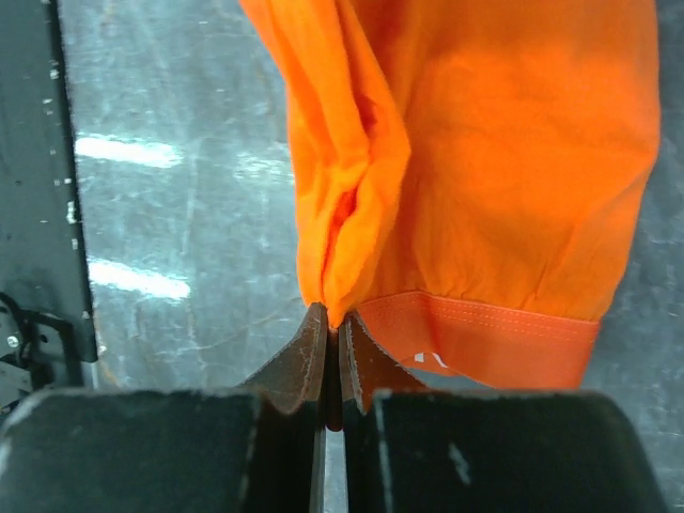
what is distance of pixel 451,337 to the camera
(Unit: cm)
16.8 cm.
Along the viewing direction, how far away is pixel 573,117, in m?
I'd say 0.137 m.
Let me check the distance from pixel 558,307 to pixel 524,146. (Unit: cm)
Looks like 6.0 cm.
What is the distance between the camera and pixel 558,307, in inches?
I'd say 6.0 in.
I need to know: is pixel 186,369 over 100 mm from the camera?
Yes
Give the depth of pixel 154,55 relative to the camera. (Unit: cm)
That's 18.8 cm.
